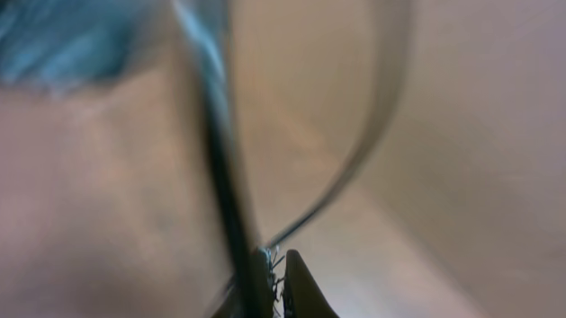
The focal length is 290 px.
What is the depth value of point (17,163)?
53.8 centimetres.
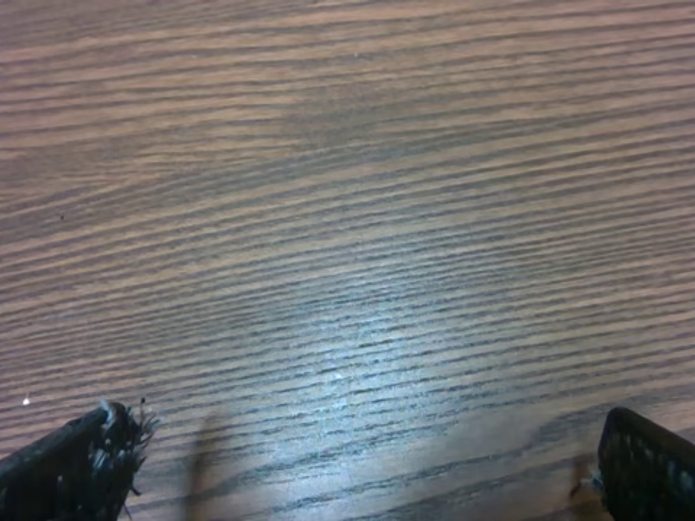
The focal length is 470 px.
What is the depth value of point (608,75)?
15.9 centimetres.
